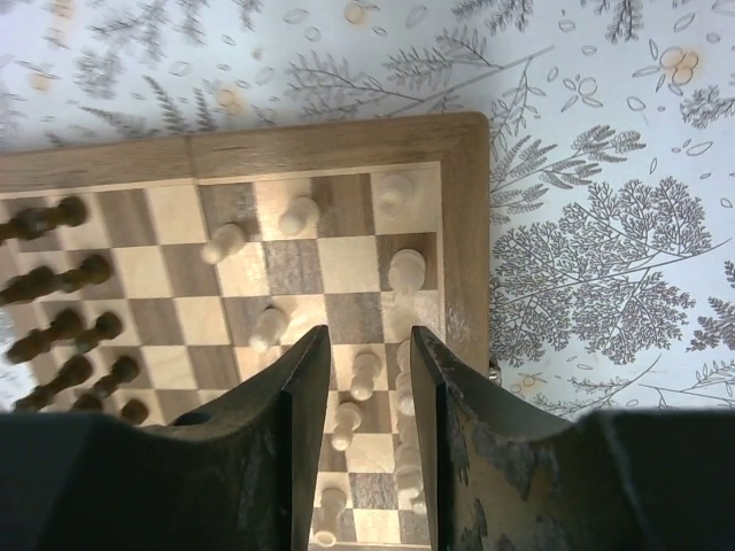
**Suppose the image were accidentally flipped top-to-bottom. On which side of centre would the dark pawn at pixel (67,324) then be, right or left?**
Left.

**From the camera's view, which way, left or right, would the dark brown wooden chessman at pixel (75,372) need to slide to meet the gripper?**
Right.

